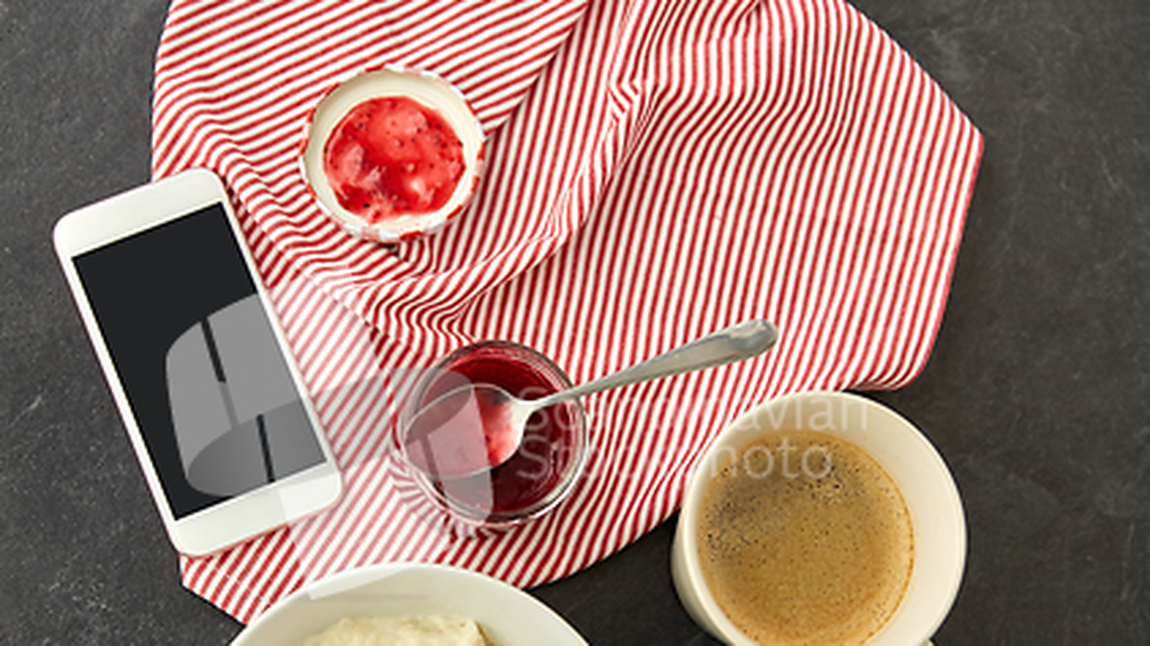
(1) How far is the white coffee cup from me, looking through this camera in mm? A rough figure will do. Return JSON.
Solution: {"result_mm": 519}
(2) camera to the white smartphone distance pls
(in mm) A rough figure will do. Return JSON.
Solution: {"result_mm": 564}
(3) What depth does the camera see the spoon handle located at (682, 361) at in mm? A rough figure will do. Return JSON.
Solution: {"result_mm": 521}
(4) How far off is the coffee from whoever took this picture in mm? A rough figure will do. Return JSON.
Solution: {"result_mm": 541}
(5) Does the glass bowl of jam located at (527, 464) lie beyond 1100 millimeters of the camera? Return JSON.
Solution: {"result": false}
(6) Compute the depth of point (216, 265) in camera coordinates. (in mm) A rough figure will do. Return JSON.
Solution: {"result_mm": 570}
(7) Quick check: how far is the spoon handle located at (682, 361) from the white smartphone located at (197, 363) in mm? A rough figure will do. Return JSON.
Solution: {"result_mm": 178}
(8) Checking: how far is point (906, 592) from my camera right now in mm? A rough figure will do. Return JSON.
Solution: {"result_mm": 532}
